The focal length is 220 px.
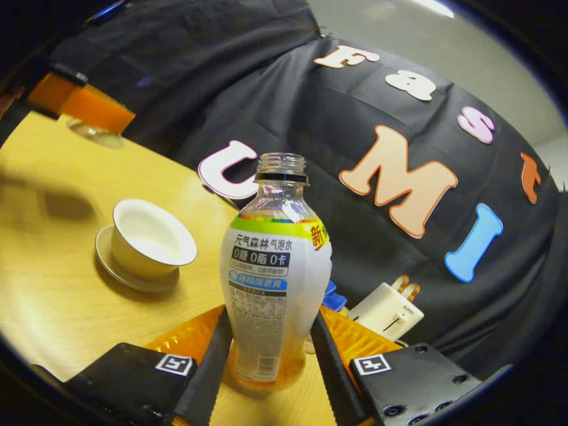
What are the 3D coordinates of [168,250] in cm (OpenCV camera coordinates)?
(-11.6, 4.3, 18.5)

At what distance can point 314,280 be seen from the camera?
9.1cm

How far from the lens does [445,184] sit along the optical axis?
601mm

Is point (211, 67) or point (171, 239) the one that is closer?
point (171, 239)

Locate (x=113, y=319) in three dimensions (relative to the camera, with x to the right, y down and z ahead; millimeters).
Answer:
(-137, 97, 104)

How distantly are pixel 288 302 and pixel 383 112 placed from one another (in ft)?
3.087

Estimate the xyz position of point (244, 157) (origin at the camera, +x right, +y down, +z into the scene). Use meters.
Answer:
(-0.166, -0.268, 0.845)

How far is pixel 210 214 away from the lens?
0.557m

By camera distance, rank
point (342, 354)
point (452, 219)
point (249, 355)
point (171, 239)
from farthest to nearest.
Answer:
1. point (452, 219)
2. point (171, 239)
3. point (249, 355)
4. point (342, 354)

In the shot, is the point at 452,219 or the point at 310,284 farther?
the point at 452,219

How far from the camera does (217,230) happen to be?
49.4 cm

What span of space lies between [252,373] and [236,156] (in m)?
0.869

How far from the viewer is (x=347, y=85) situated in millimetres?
794

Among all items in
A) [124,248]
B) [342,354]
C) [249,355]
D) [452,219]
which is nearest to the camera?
[342,354]

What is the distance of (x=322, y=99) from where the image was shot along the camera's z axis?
2.704 feet

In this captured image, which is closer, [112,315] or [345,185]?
[112,315]

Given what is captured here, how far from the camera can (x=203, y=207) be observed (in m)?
0.573

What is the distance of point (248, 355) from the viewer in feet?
0.328

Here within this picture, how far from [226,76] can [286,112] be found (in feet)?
1.381

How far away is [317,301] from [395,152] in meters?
0.795

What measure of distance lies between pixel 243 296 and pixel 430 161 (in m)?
0.849

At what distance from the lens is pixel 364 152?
738 millimetres

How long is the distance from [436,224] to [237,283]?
2.458 feet
